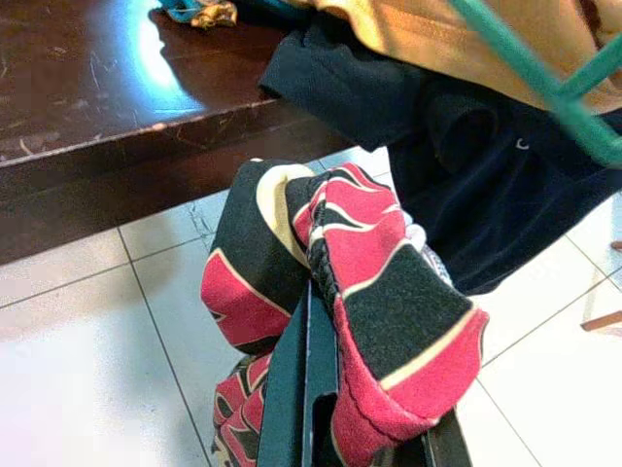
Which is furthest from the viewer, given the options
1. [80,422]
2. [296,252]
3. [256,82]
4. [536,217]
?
[80,422]

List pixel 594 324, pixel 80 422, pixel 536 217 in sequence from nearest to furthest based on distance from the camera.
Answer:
pixel 536 217 → pixel 80 422 → pixel 594 324

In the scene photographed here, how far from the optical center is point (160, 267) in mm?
862

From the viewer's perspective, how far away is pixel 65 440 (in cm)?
65.0

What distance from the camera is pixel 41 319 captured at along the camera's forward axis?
0.74 meters

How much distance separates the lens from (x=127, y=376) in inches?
28.64

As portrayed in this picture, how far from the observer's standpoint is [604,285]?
1.18m

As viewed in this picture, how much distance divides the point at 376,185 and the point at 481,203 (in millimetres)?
223

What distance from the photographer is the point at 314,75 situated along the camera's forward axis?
183 millimetres

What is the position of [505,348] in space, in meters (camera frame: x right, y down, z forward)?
(0.465, 0.281, 0.949)

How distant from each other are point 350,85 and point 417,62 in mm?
38

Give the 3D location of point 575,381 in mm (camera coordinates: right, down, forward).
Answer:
(638, 364, 954)

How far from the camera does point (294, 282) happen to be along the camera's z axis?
0.11 m

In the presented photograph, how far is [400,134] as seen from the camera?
0.22 meters

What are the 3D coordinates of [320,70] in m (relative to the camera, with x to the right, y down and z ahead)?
(0.003, -0.075, 0.183)

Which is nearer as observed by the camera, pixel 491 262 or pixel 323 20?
pixel 323 20

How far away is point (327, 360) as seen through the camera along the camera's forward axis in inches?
2.79

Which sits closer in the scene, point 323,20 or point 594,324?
point 323,20

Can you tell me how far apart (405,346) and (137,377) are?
31.28 inches

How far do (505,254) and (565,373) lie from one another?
83.0 cm

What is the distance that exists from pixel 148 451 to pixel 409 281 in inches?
30.20

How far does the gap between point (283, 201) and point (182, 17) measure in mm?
138

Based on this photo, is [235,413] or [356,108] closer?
[235,413]
